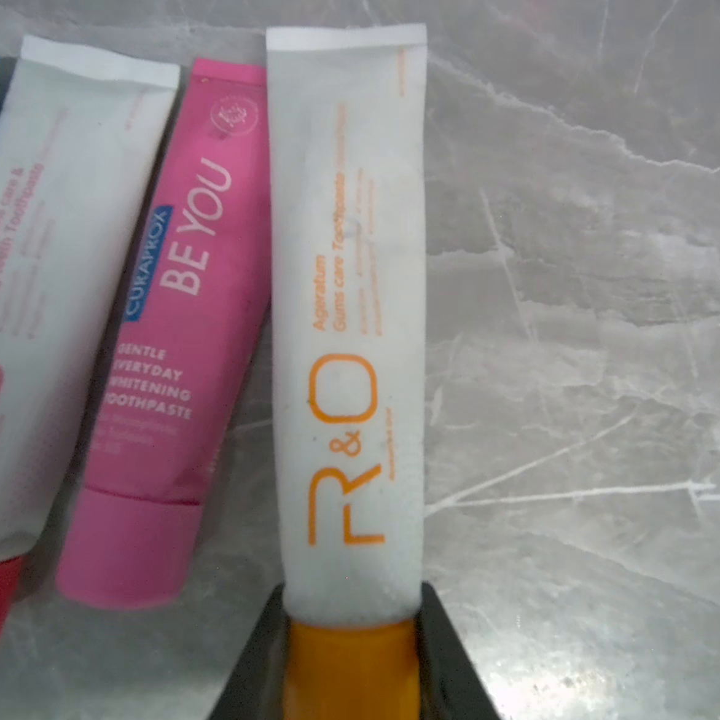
Prompt: If my eyes are on the pink tube at [184, 305] and I'm where the camera is, should I glance right or left to spot the toothpaste tube at [349, 305]?
Response: right

Prompt: Which side edge of the image is the pink tube at [184, 305] not nearer to than the toothpaste tube at [349, 305], left or right?
Response: right

